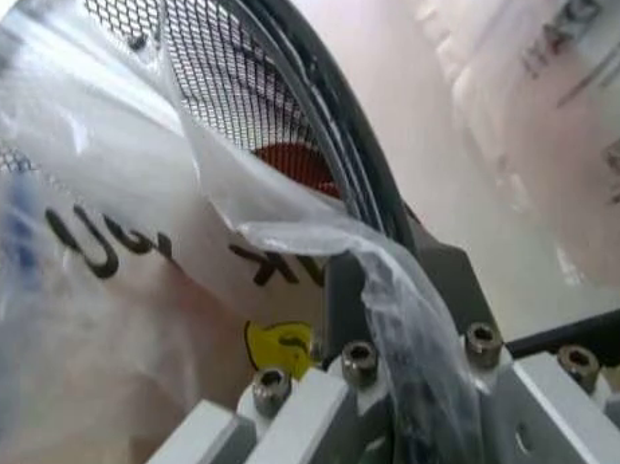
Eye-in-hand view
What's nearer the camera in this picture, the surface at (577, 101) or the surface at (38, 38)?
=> The surface at (38, 38).
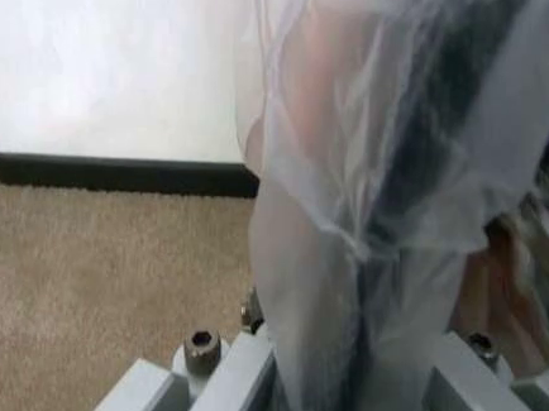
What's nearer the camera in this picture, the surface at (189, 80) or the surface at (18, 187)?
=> The surface at (189, 80).
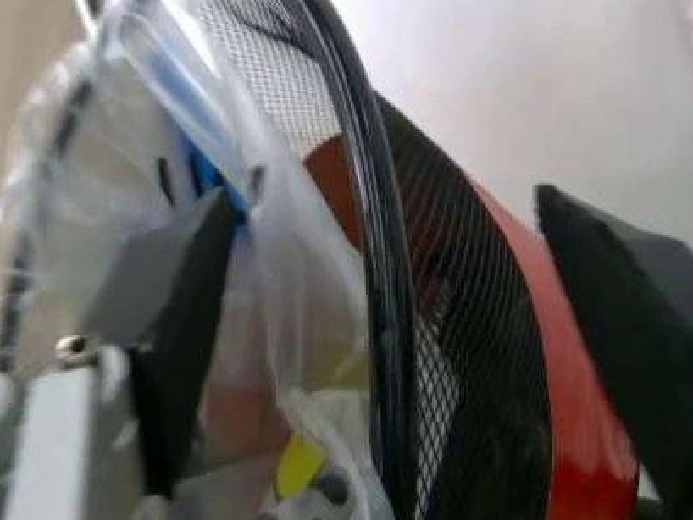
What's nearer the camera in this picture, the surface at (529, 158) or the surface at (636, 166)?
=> The surface at (636, 166).
